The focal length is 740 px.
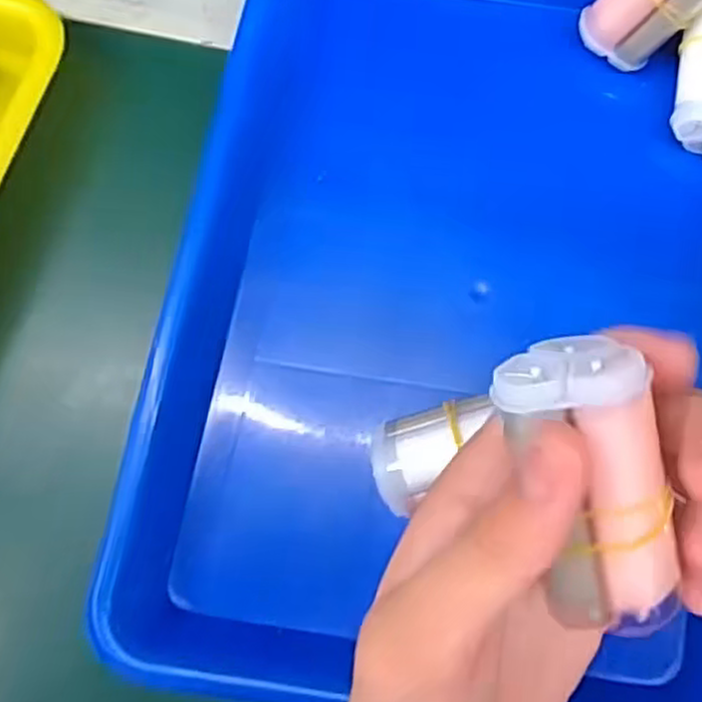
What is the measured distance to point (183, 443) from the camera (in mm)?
335

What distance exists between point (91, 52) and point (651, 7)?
27.4 centimetres

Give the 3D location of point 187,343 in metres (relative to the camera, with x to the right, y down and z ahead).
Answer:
(-0.062, -0.006, 0.330)

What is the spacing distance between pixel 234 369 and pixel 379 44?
16.3 centimetres

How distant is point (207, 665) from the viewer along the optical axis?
34.2cm

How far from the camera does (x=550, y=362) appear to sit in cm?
17.1

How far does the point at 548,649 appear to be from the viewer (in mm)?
211

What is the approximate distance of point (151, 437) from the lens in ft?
1.064

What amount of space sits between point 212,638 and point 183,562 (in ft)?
0.120

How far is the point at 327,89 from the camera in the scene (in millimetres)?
341

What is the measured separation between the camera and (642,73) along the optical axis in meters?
0.309

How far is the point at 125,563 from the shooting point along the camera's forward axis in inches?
12.68

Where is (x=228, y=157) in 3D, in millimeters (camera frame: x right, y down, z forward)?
(-48, -85, 330)

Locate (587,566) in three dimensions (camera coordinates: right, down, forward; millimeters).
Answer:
(57, 50, 171)

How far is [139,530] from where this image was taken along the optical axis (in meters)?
0.325

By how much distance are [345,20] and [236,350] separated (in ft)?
0.521
